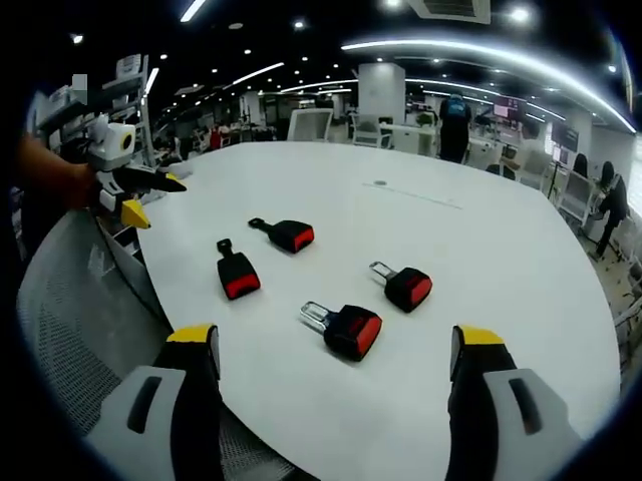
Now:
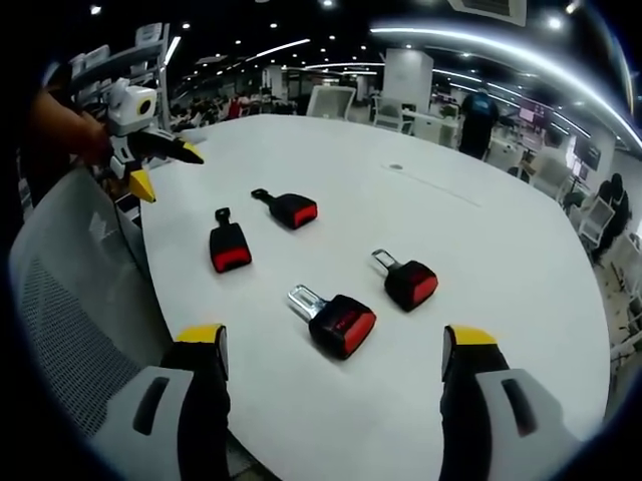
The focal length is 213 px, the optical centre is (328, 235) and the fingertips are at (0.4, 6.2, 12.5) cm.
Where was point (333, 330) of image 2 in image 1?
[346, 336]
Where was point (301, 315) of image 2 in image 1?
[314, 328]
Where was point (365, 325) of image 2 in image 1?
[373, 328]
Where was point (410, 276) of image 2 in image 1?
[406, 281]
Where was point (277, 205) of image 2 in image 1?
[276, 232]
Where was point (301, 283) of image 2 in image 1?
[310, 300]
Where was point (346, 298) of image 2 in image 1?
[353, 307]
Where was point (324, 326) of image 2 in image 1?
[337, 334]
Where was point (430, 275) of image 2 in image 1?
[424, 277]
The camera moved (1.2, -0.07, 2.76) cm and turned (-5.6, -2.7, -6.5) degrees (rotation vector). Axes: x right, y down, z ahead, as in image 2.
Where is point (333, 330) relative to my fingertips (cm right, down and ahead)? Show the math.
Same point in image 1: (346, 336)
Lens distortion: too large to triangulate
Depth by eye ≈ 16.9 cm
Right of the camera ≈ 0.5 cm
Down from the camera ≈ 8.2 cm
From the fingertips = (right, down, depth) - fingertips = (0.5, 8.2, 16.9) - (0.4, 6.2, 12.5) = (0.1, 2.0, 4.4) cm
Between the fingers? no
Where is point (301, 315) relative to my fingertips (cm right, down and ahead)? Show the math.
Same point in image 1: (314, 328)
Lens distortion: small
Without the rotation = (314, 328) rotated by (5.6, 2.7, 6.5) degrees = (315, 302)
Disparity in x = 315 - 301 = 14 px
Pixels from centre = 315 - 328 = -13 px
Depth = (focal length · move right - pixels from centre · move ahead) / disparity = (213 · 1.2 - (-13) · 2.76) / 14 = (255.6 - (-35.88)) / 14 = 291.48 / 14 = 20.8 cm
Right of the camera ≈ -2.8 cm
Down from the camera ≈ 8.3 cm
From the fingertips = (right, down, depth) - fingertips = (-2.8, 8.3, 20.8) - (0.4, 6.2, 12.5) = (-3.2, 2.1, 8.3) cm
Between the fingers? no
